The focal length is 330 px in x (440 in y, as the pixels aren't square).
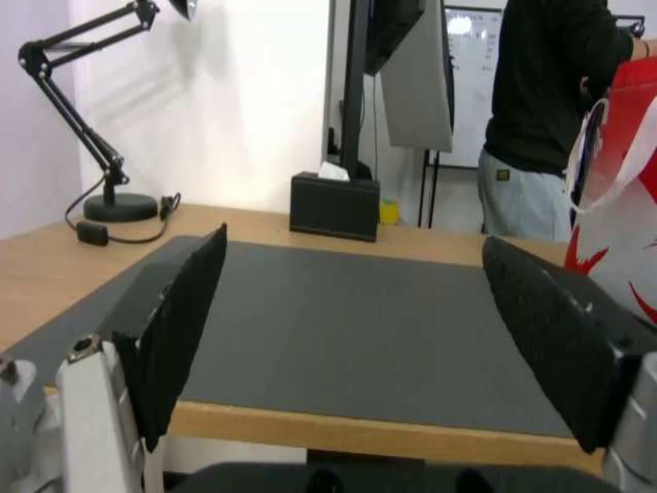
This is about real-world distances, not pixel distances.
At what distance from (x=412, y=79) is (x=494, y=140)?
0.763m

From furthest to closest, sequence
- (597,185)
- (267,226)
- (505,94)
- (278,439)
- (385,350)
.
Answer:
(505,94)
(267,226)
(597,185)
(385,350)
(278,439)

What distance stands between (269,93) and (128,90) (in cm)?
38.5

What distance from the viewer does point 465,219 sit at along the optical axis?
318.8cm

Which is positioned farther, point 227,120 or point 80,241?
point 227,120

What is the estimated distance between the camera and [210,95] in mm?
879

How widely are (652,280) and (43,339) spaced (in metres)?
0.737

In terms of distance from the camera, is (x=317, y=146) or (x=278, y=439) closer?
(x=278, y=439)

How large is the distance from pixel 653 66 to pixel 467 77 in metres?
2.563

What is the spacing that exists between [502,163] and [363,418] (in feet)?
4.280

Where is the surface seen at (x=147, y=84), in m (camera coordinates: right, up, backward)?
(-0.483, 0.324, -0.882)

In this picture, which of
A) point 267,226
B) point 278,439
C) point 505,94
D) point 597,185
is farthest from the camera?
point 505,94

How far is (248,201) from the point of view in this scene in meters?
0.921

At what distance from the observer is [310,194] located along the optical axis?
738 millimetres

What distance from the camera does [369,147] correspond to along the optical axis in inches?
127.83

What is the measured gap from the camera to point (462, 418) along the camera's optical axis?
0.292 m

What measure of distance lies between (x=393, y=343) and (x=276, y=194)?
60.3 cm

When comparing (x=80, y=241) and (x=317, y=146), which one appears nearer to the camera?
(x=80, y=241)

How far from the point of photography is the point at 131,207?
0.712 m

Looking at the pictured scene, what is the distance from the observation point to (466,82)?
107.59 inches

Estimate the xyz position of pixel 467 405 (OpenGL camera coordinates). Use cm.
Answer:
(13.1, -11.1, -30.8)

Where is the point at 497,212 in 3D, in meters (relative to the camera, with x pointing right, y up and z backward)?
(0.704, 0.104, -1.367)

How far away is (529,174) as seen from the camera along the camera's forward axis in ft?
4.131
